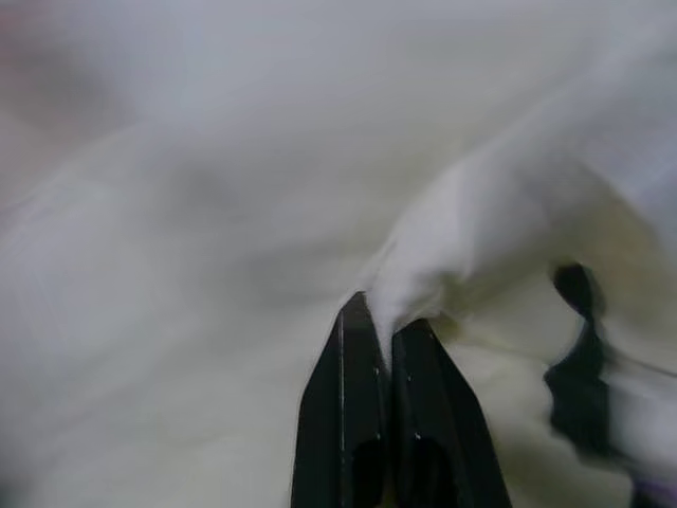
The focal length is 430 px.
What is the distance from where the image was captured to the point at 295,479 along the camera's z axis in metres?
0.066

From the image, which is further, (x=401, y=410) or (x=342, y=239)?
(x=342, y=239)

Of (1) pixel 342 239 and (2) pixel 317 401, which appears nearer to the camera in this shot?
(2) pixel 317 401

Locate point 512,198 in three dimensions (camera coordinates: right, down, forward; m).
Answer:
(0.033, -0.010, 0.081)

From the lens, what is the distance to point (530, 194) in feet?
0.266

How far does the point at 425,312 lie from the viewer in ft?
0.256

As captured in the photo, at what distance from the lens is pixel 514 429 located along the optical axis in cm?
9.0

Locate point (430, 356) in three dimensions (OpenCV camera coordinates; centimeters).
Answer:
(1.8, 2.1, 8.5)

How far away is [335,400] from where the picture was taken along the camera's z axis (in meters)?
0.071

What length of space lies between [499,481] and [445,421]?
0.011 metres

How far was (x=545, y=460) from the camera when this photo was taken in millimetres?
88

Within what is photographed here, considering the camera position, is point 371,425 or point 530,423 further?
point 530,423

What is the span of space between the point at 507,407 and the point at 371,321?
0.121 feet

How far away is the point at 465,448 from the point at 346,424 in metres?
0.019

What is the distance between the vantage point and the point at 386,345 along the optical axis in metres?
0.095

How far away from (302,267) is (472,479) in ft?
0.201

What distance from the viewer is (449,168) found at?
0.090m

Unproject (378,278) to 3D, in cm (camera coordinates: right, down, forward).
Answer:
(0.8, 0.6, 8.7)

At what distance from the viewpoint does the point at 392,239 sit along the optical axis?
0.093 metres

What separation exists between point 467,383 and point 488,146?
4.6 cm
